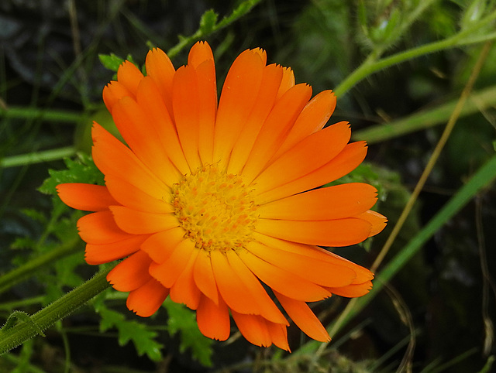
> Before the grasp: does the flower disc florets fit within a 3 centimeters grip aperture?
yes
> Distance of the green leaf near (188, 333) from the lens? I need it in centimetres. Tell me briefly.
Somewhere near 17.4 centimeters.
